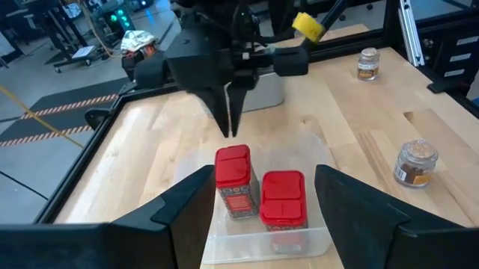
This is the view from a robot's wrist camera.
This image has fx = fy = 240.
Which should be considered farther from the gripper's fingertips, the cork-topped spice jar near column 418, row 156 or the red spice box near column 283, row 213? Answer in JSON.
Answer: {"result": "cork-topped spice jar"}
Can you tell me if the cork-topped spice jar near column 418, row 156 is right or left of the red paprika tin near column 236, row 180 in this shot? Answer in JSON.
Answer: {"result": "right"}
Would a 62 mm advance of the gripper push its fingertips past the spot where they're even with the red paprika tin near column 236, row 180? Answer in JSON.
Answer: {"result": false}
